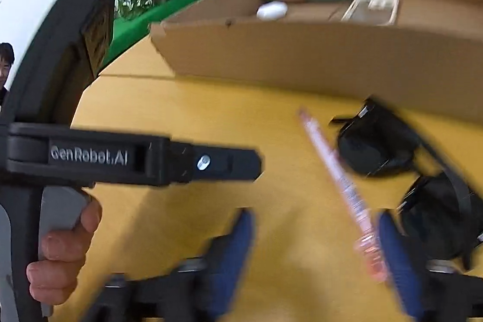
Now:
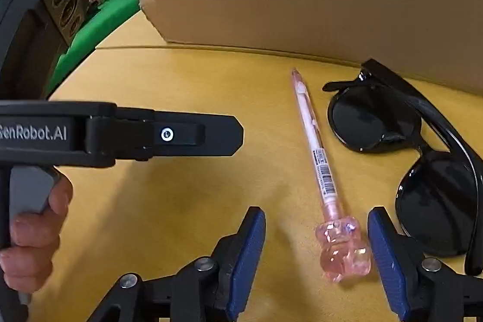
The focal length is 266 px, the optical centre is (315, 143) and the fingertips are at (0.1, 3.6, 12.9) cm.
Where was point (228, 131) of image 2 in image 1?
[251, 161]
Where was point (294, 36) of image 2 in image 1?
[300, 72]
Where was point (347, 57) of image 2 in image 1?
[348, 91]
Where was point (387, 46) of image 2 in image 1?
[384, 82]
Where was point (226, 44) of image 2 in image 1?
[234, 78]
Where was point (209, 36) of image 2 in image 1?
[218, 70]
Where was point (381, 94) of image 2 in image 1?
[381, 128]
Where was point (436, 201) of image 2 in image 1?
[431, 215]
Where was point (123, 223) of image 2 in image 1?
[146, 243]
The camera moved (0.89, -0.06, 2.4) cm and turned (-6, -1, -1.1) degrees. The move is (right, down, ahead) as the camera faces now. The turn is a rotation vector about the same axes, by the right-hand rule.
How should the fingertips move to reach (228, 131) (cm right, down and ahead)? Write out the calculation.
Same point in image 1: (251, 161)
Lens distortion: too large to triangulate
Depth by eye ~ 11.9 cm
Right of the camera = (x - centre x) * depth / focal length = (228 - 315) * 11.9 / 266 = -3.9 cm
Down from the camera = (y - centre y) * depth / focal length = (131 - 143) * 11.9 / 266 = -0.5 cm
From the fingertips = (right, down, depth) - fingertips = (-3.9, -0.5, 11.9) - (0.1, 3.6, 12.9) = (-4.0, -4.1, -1.0) cm
Between the fingers? no
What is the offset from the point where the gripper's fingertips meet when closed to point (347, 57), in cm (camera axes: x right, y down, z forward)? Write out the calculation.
Same point in image 1: (348, 91)
Lens distortion: small
With the camera's turn undone = (348, 91) rotated by (6, 1, 1.1) degrees = (355, 62)
Parallax in x = 355 - 347 = 8 px, too small to triangulate
Depth by eye ~ 20.0 cm
Right of the camera ~ 2.6 cm
Down from the camera ~ -6.8 cm
From the fingertips = (right, down, depth) - fingertips = (2.6, -6.8, 20.0) - (0.1, 3.6, 12.9) = (2.5, -10.4, 7.1) cm
Between the fingers? no
